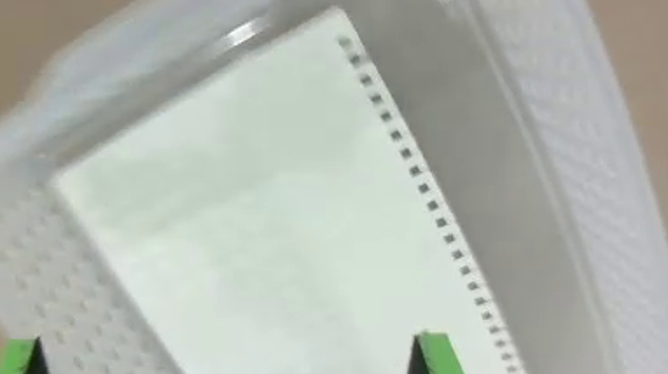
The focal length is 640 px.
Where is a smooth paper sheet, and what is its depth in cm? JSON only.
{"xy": [294, 245], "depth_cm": 26.2}
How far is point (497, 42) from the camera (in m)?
0.232
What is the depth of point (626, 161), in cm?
17.4
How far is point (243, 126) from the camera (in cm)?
24.9
